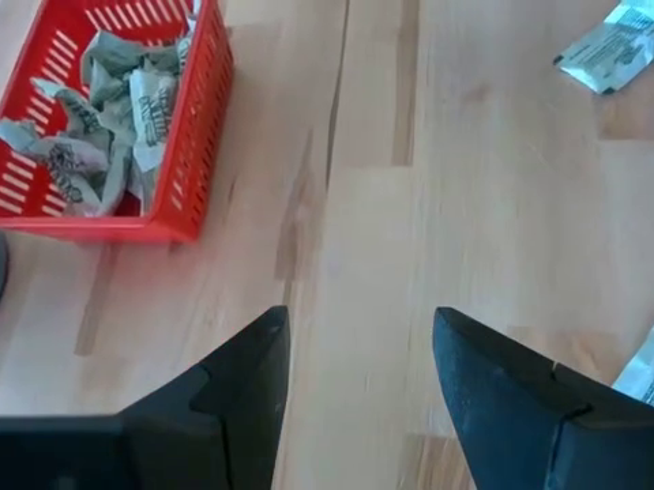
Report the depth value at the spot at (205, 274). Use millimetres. 233 millimetres from the camera.
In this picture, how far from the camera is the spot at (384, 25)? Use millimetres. The spot at (384, 25) sits about 266 millimetres away.
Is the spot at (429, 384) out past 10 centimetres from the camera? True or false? true
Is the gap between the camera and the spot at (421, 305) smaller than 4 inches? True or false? false
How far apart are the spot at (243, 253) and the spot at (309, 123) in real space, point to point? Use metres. Close to 0.084 metres.
